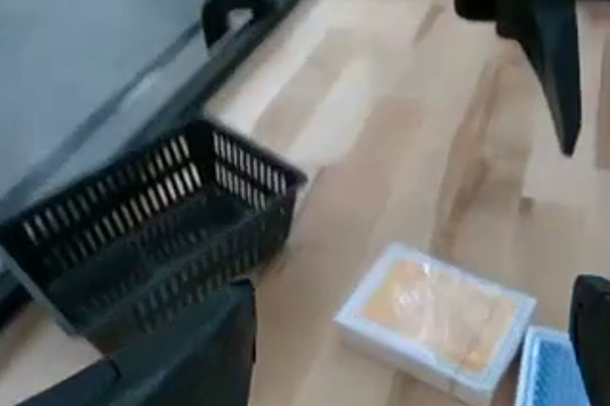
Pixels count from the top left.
Q1. What length does the pale card box at pixel 437,324 have?
A1. approx. 94 mm

